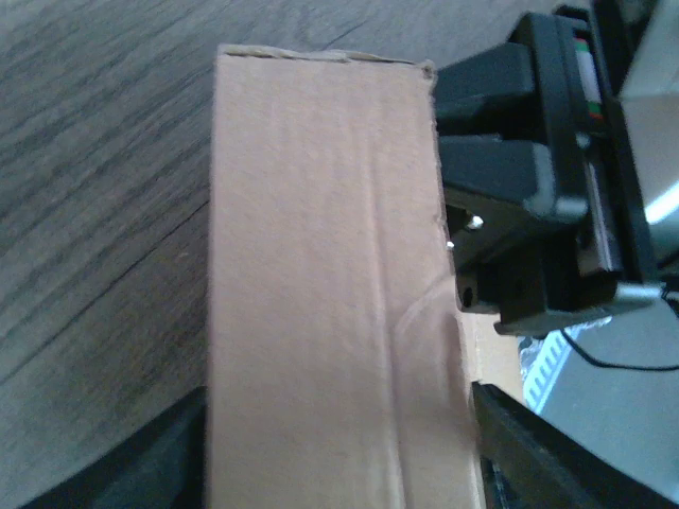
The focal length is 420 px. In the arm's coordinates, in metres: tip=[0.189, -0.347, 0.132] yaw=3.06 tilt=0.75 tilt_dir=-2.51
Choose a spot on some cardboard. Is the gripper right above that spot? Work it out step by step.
Cardboard: at (347, 357)
Spot straight below the gripper: (346, 409)
Error right in the image ≈ -0.008 m
Error up in the image ≈ 0.015 m
Image right, in the arm's axes = (cos(yaw), sin(yaw)) = (cos(3.06), sin(3.06)) = (-0.997, 0.082)
Image up, in the arm's axes = (-sin(yaw), cos(yaw)) = (-0.082, -0.997)
Move = error right × image right + error up × image up = -0.008 × (-0.997, 0.082) + 0.015 × (-0.082, -0.997) = (0.007, -0.016) m
New position = tip + move = (0.189, -0.347) + (0.007, -0.016) = (0.196, -0.363) m
Length of the move = √(0.007² + (-0.016)²) = 0.017 m
Lined up (within 0.02 m)? 0.017 < 0.02, so yes
